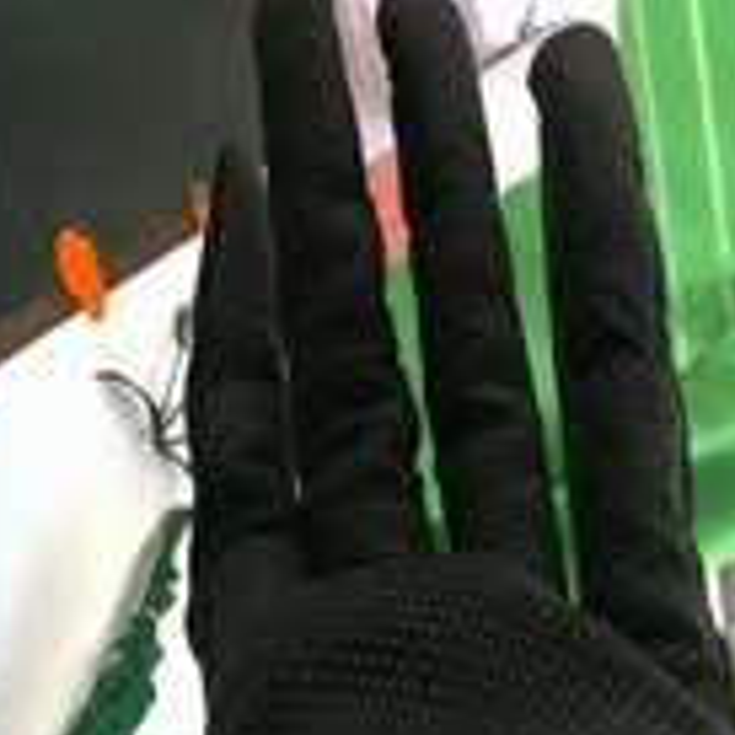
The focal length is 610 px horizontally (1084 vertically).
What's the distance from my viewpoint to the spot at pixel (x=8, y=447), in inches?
7 in
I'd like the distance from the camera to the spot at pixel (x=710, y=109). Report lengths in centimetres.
134 cm
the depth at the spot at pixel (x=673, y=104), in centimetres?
135 cm
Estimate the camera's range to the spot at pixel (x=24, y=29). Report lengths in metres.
0.21 m
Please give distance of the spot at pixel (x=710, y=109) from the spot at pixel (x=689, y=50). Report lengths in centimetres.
10 cm
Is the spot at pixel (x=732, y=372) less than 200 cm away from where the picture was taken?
yes
